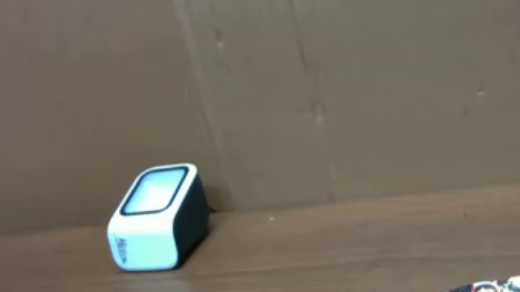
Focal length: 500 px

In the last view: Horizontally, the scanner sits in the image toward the left.
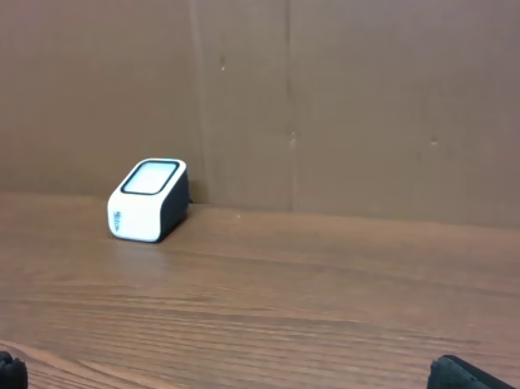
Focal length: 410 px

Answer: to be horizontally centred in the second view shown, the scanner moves right.
